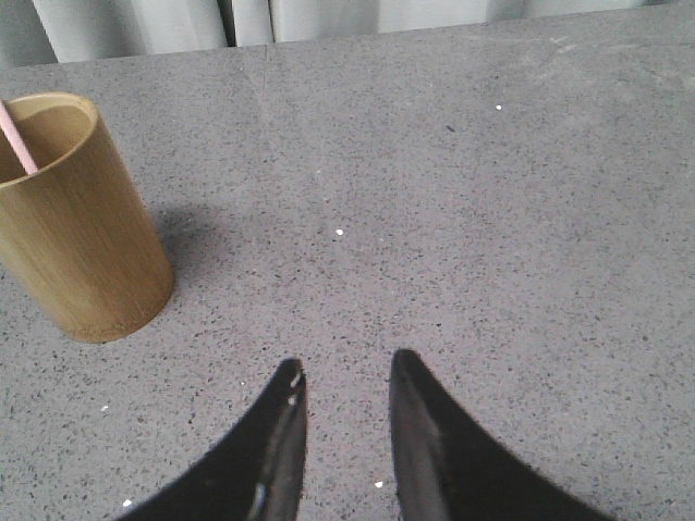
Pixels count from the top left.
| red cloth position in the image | Not in the image |
| holder (x, y) | (x=78, y=223) |
